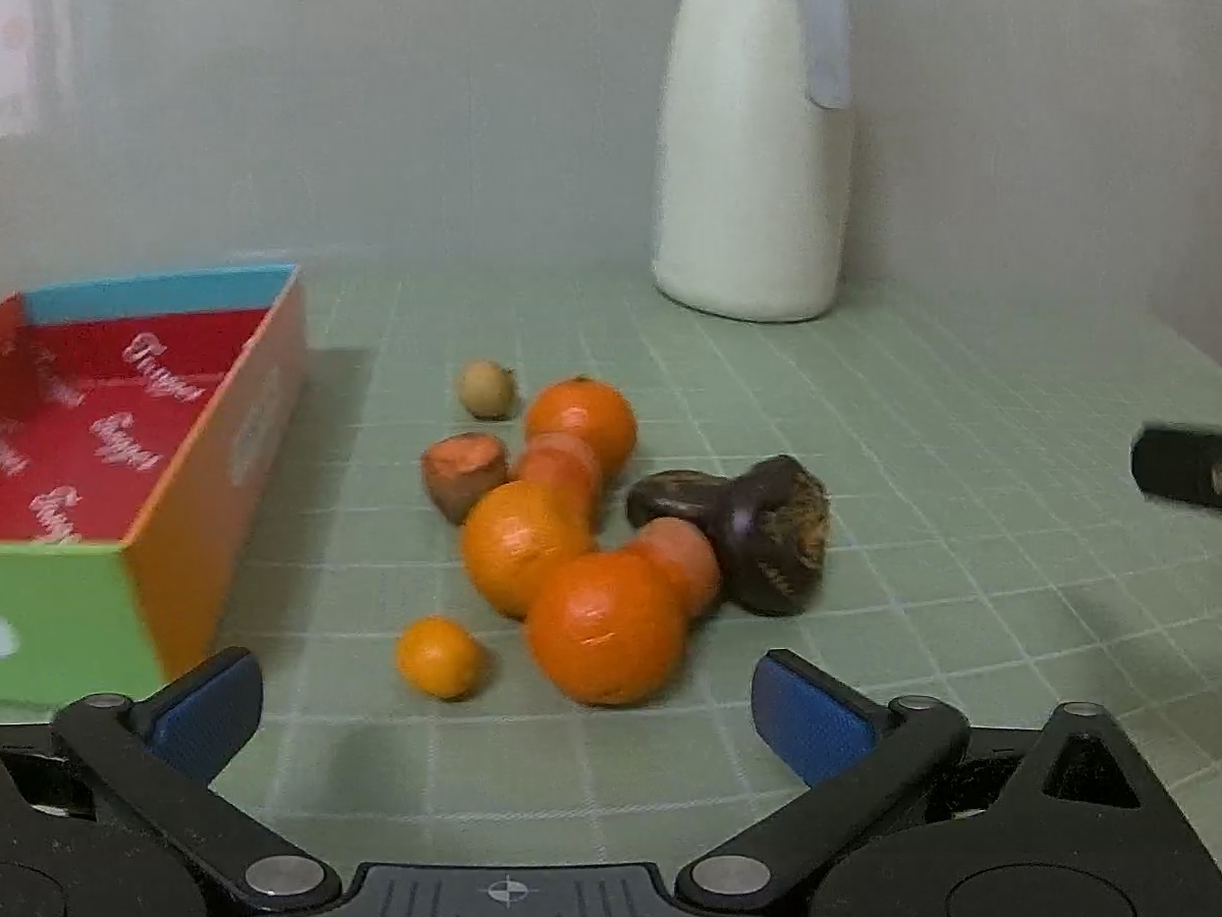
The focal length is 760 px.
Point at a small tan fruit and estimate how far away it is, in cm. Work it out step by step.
Pixel: (487, 388)
Opposite edges: (456, 391), (518, 391)
Apparent size = 518 - 456 = 62 px
Physical size ≈ 2.8 cm
Distance = focal length · physical size / apparent size = 760 · 2.8 / 62 = 34.3 cm
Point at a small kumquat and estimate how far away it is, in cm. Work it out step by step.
Pixel: (441, 656)
Opposite edges: (404, 630), (477, 689)
Apparent size = √((477 - 404)² + (689 - 630)²) = 94 px
Physical size ≈ 2.5 cm
Distance = focal length · physical size / apparent size = 760 · 2.5 / 94 = 20.2 cm
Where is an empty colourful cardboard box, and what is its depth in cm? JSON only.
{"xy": [32, 473], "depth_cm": 29.7}
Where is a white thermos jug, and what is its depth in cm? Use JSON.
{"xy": [755, 126], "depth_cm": 40.6}
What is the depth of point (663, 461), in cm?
31.4
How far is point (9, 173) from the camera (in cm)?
51.9
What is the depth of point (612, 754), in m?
0.184
